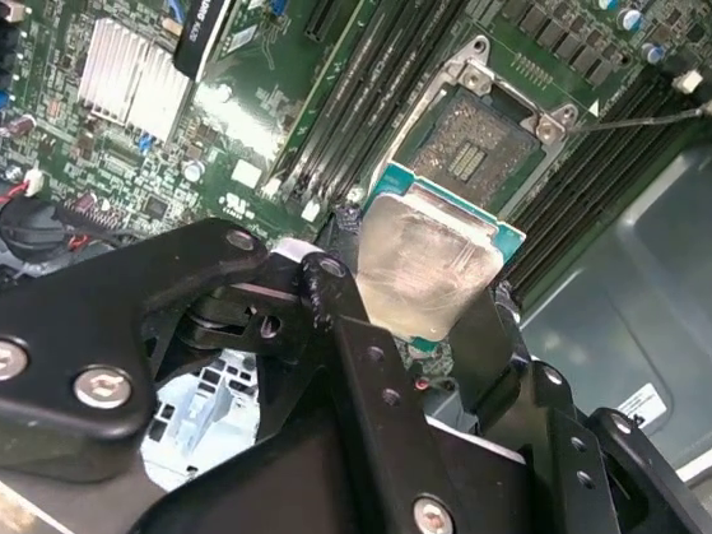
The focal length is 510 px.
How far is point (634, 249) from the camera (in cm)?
26.3
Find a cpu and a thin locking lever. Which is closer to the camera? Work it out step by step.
Cpu: pixel (428, 261), depth ≈ 14.4 cm
Thin locking lever: pixel (633, 120), depth ≈ 24.7 cm
Compare the depths: 14.4 < 24.7
Closer to the camera: cpu
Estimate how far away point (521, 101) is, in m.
0.243
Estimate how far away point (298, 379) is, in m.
0.098
